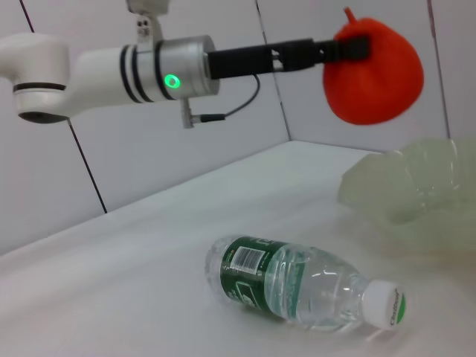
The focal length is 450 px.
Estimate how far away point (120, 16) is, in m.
0.783
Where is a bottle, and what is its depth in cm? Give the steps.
Location: (305, 282)
Endpoints: (292, 323), (317, 249)
Apparent span = sqrt((317 - 292)**2 + (323 - 249)**2) = 78 px
True span ~ 6.1 cm
Distance from the camera = focal length * true span / apparent span = 450 * 6.1 / 78 = 35.2 cm
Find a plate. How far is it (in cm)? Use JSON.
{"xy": [405, 187], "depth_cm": 51.4}
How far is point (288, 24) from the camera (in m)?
0.807
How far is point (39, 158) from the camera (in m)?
0.778
